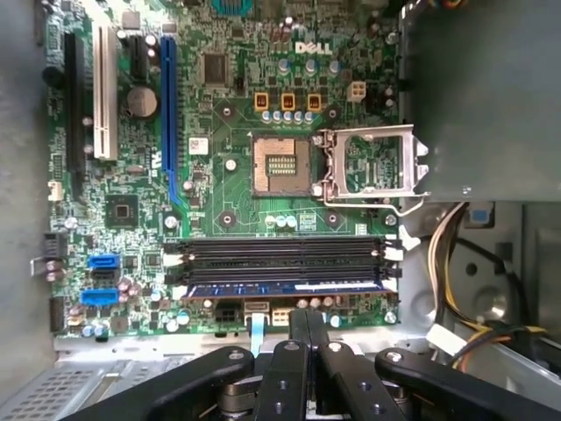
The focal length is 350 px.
**So how far away from us is the spot at (x=454, y=89) in this picture? No need to be exact. Tell me briefly.**
20 cm, roughly.

**what's the real distance the spot at (x=79, y=138) to the spot at (x=454, y=89)
No need to be exact. Tell me briefly.**
23 cm or so.

**Check: the spot at (x=167, y=313) nearer than 10 cm to camera?**
No.

